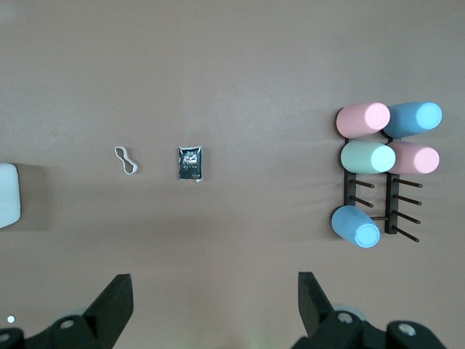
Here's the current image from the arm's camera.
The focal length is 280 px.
Input: Please tell me the depth of the black rack as seen from the camera. [cm] Roughly is fine. Digits only.
Output: 68
Input: How wide is the black foil packet, so I know how far to open the claw? [cm] Roughly is fine. Digits only.
Output: 5
